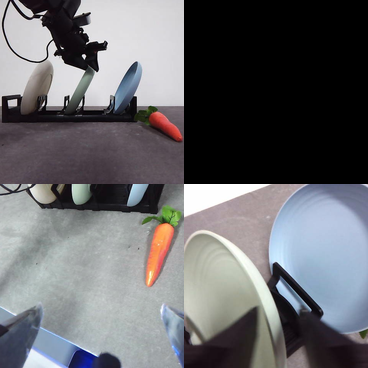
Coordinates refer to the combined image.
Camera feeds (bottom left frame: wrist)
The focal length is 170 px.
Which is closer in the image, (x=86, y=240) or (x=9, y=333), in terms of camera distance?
(x=9, y=333)

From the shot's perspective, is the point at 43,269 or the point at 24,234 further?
the point at 24,234

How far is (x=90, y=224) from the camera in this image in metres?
0.496

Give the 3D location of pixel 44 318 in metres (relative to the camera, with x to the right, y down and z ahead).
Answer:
(-0.117, 0.106, 0.438)

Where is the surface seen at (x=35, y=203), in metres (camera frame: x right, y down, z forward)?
(-0.204, -0.265, 0.647)

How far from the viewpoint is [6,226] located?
666mm

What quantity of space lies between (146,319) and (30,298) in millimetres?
308

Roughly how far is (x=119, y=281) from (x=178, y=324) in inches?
11.28

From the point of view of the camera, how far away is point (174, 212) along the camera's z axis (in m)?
0.364

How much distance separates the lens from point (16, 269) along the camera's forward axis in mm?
549

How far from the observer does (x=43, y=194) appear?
491 millimetres

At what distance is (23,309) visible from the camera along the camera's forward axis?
1.559ft

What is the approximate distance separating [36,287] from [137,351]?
307 millimetres

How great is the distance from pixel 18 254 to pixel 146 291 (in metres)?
0.422

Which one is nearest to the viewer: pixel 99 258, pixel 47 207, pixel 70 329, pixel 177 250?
pixel 177 250

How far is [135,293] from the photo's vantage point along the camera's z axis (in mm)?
367

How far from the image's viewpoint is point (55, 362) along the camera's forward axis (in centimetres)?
40.2

